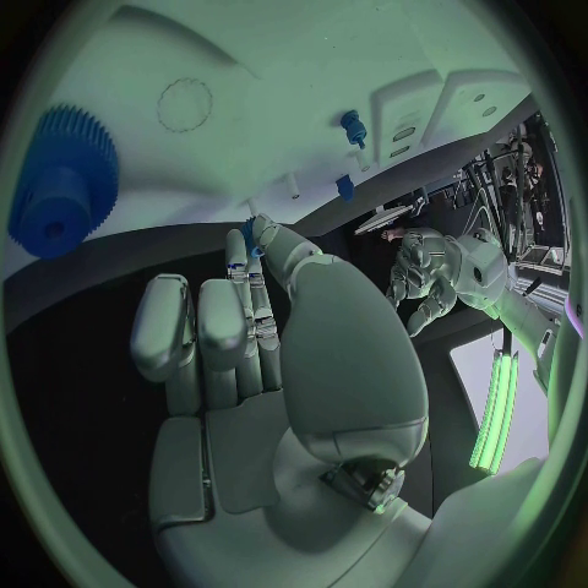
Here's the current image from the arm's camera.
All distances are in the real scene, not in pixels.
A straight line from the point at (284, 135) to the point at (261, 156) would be 0.020 metres long.
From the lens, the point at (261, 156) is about 0.098 metres away.
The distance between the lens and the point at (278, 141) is 0.091 metres.
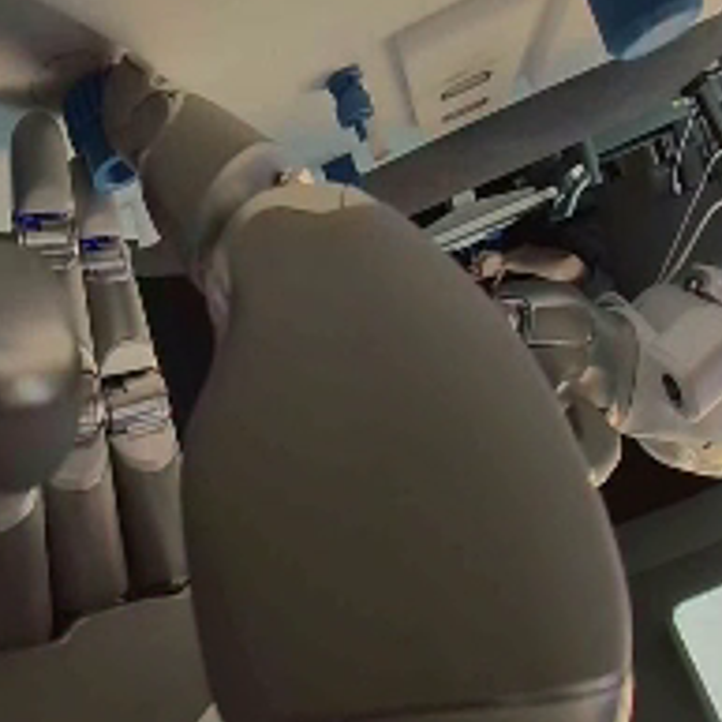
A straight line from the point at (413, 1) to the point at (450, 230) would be 1.598 metres long.
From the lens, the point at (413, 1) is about 0.138 metres away.
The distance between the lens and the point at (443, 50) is 0.166 metres.
